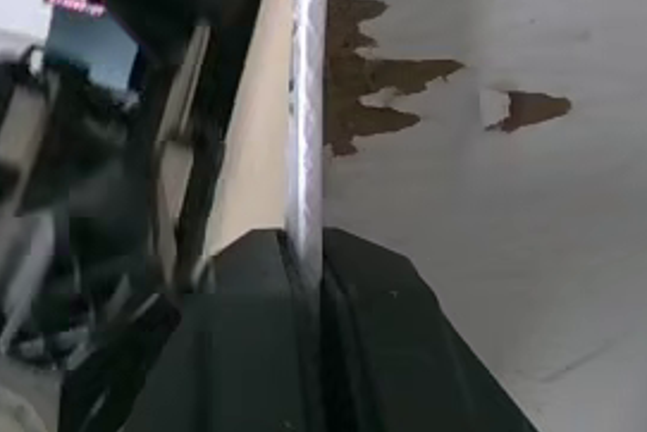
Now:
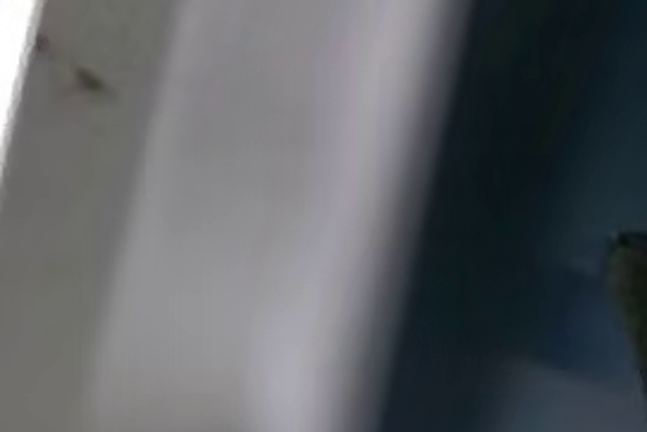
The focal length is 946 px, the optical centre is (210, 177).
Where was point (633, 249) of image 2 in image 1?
on the gripper
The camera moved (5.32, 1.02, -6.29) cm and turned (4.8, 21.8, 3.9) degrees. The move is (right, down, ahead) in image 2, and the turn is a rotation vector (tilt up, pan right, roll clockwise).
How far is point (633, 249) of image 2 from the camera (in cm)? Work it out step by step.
Same point in image 1: it moves with the camera, so can't triangulate
Depth ≈ 9.5 cm
